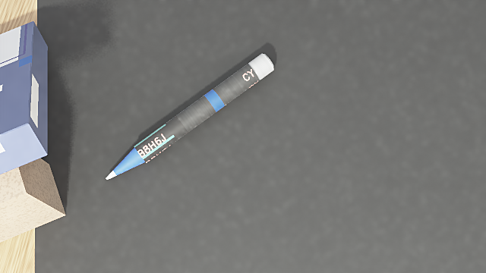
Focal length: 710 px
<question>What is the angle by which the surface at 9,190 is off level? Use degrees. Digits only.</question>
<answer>0</answer>
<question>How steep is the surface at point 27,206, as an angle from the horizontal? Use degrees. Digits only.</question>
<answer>90</answer>
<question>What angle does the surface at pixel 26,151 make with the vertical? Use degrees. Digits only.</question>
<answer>39</answer>
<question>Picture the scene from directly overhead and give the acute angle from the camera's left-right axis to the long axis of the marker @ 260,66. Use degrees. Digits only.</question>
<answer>36</answer>
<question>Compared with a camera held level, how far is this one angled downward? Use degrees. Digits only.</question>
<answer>72</answer>
